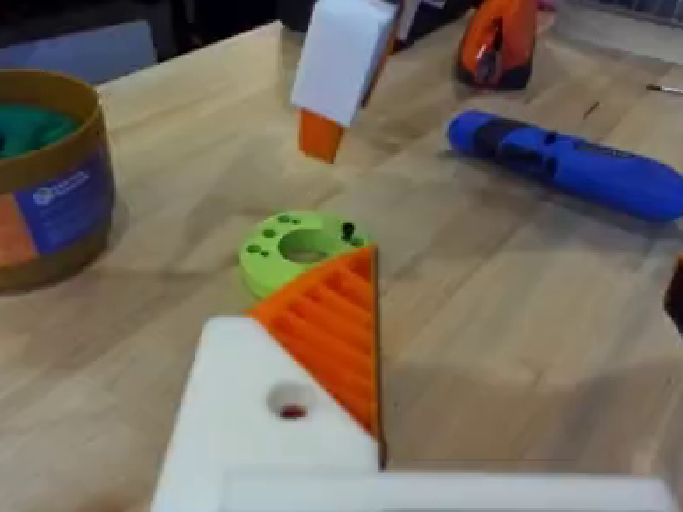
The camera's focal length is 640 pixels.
1. Estimate the camera's range to pixel (55, 468). Answer in cm. Leave out the unit.
32.3
2. Of pixel (476, 247) and pixel (470, 74), is the latter farther from the camera?
yes
3. Relative to the camera, is pixel (418, 197) nearer than pixel (669, 377)?
no
4. what is distance of pixel (469, 115) to the camera
Answer in cm. Leave out the unit.
55.9
5. Give me the range from the camera to pixel (439, 405). Answer in cm. Leave out the unit.
35.4
6. How far is pixel (418, 197) from pixel (55, 468)? Answer in cm. Leave out the unit.
31.8
7. If you measured straight from pixel (469, 115) to pixel (476, 247) with a ruler, what would you get? Answer in cm. Leave out the unit.
14.9
